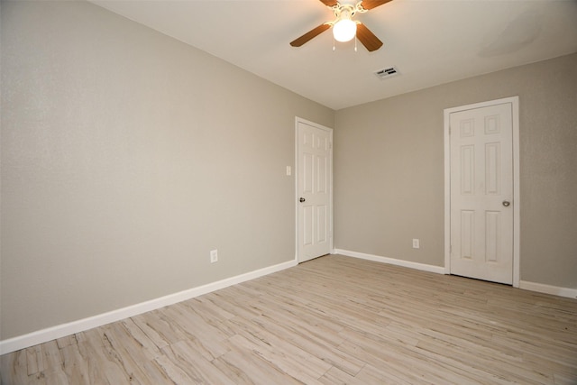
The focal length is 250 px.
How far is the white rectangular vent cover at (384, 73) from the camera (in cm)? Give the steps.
Edges: (375, 75), (397, 69)
Actual size: about 27.1 cm
Apparent size = sqrt((397 - 375)^2 + (75 - 69)^2) = 23 px
Distance = focal length * actual size / apparent size = 250 * 27.1 / 23 = 294.6 cm
